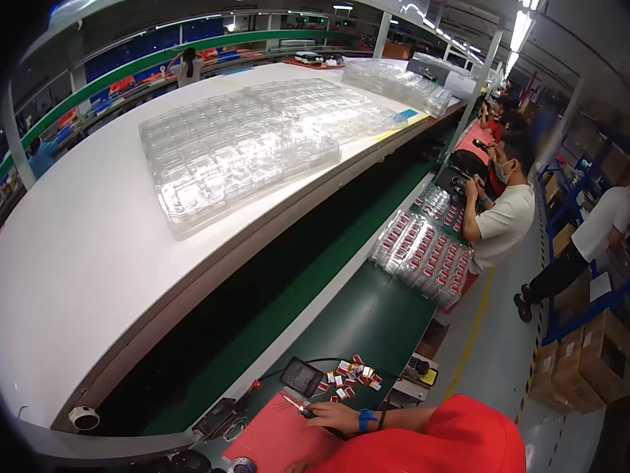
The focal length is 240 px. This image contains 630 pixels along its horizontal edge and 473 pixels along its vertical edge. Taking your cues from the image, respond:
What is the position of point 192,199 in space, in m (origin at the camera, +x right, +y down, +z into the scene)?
(-0.145, -0.044, 0.256)

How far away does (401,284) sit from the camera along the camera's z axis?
2.571 feet

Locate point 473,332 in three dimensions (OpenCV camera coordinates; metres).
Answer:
(1.206, 0.738, 1.463)

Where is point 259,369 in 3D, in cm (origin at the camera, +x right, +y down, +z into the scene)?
(-15.3, 34.2, 55.5)

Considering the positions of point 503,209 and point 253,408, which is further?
point 503,209

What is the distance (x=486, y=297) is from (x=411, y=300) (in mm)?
1561

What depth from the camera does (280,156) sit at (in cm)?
31.7

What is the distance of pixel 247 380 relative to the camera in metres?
0.53

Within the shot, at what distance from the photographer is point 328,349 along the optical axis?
0.60 m

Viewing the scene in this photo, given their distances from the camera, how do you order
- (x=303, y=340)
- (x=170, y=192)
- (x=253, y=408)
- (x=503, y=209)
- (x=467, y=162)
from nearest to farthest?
(x=170, y=192)
(x=253, y=408)
(x=303, y=340)
(x=503, y=209)
(x=467, y=162)

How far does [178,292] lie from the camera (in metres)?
0.22

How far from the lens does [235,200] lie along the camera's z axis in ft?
0.89

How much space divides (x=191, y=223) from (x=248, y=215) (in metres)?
0.07

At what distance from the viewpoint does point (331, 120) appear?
0.42 metres

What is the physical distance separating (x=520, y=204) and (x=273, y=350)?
3.741 feet

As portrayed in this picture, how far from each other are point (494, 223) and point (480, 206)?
45.5cm

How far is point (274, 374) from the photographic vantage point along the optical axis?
55.3cm

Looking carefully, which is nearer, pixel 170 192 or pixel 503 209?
pixel 170 192

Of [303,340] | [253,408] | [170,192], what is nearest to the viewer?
[170,192]

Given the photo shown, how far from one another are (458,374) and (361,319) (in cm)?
117.2

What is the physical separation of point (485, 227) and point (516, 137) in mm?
479

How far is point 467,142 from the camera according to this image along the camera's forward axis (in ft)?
5.57
